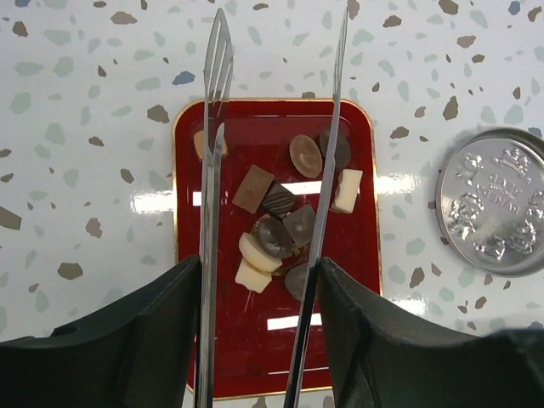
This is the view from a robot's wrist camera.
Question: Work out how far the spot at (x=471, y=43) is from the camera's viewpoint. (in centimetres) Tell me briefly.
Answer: The depth of the spot at (x=471, y=43) is 32.0 centimetres.

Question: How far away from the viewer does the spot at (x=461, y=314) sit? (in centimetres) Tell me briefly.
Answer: The distance from the camera to the spot at (x=461, y=314) is 30.4 centimetres.

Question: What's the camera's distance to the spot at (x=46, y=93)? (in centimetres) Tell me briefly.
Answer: The estimated depth of the spot at (x=46, y=93) from the camera is 27.2 centimetres.

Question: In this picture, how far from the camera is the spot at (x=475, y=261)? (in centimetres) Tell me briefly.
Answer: The estimated depth of the spot at (x=475, y=261) from the camera is 30.3 centimetres.

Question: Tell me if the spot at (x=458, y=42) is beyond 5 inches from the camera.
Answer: yes

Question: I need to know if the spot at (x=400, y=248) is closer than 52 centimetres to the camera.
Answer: yes

